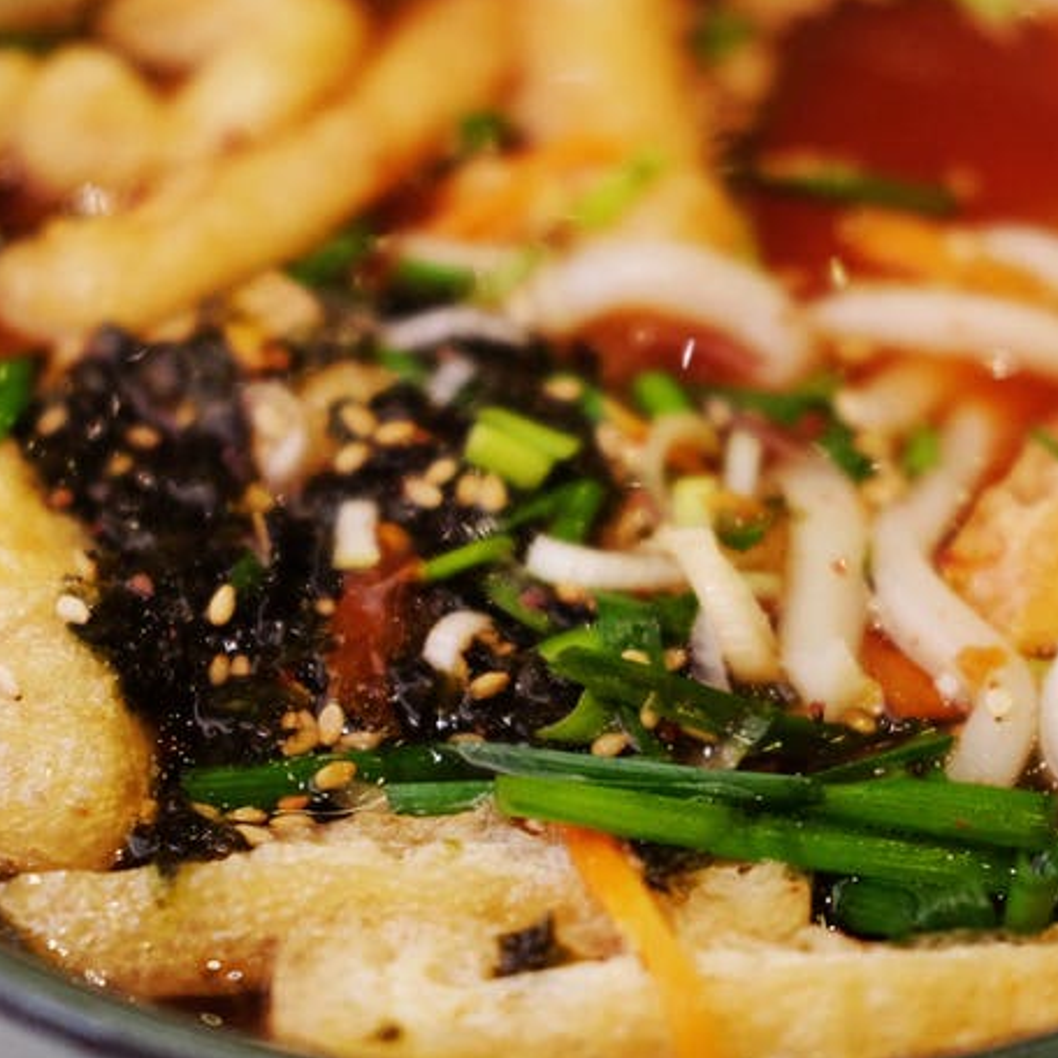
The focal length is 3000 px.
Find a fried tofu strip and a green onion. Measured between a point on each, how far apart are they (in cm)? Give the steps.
Fried tofu strip: at (738, 984), depth ≈ 19.7 cm
Green onion: at (312, 766), depth ≈ 22.2 cm
Offset in the image plane ≈ 3.3 cm
Depth offset = 22.2 - 19.7 = 2.5 cm
Total distance = √(offset in the image plane² + depth offset²) = √(3.3² + 2.5²) = 4.1 cm
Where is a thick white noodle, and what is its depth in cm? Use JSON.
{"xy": [952, 616], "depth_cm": 23.9}
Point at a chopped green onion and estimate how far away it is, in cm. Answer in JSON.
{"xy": [945, 810], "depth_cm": 21.7}
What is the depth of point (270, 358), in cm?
25.6
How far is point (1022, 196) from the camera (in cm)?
28.7
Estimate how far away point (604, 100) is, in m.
0.289
